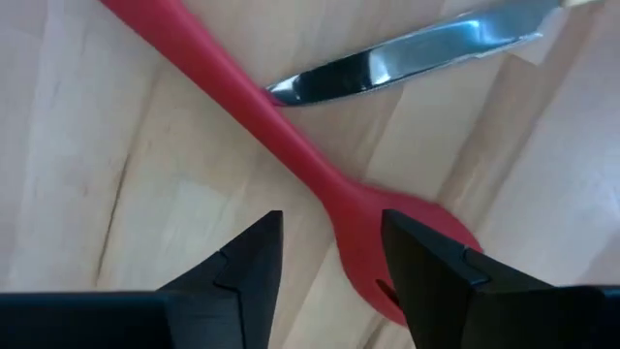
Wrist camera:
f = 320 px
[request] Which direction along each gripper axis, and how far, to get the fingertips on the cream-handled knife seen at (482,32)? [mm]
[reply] right: 52 millimeters, up: 63 millimeters, forward: 28 millimeters
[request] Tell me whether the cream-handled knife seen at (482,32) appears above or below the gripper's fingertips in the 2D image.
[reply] above
